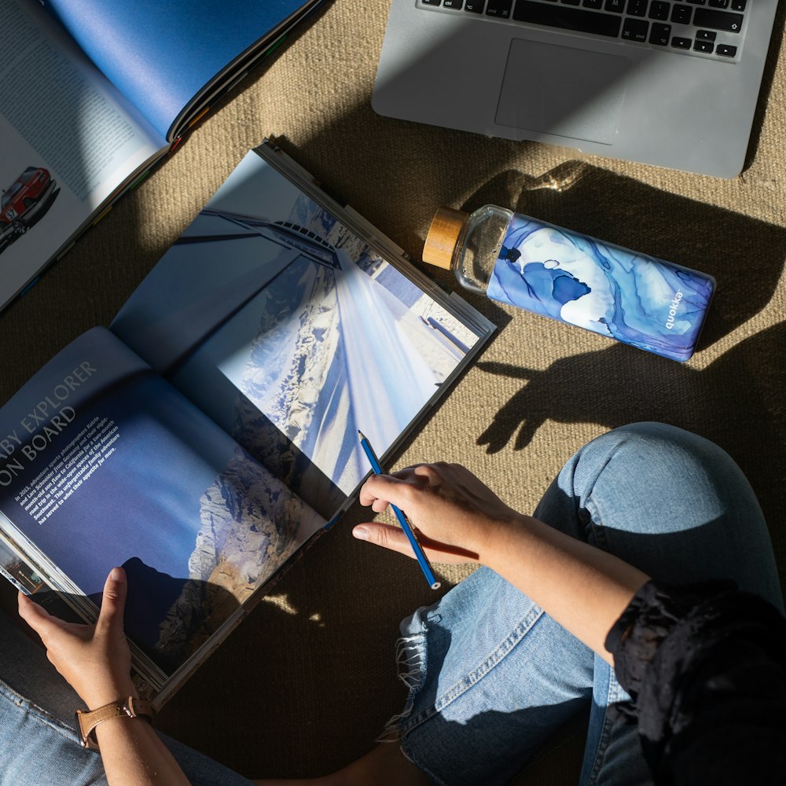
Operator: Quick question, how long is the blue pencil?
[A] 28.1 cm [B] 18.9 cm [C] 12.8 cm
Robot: C
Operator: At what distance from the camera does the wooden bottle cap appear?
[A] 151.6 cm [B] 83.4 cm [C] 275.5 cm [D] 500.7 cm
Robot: B
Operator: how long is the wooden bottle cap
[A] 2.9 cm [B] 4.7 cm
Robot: B
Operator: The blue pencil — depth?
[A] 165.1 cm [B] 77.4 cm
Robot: B
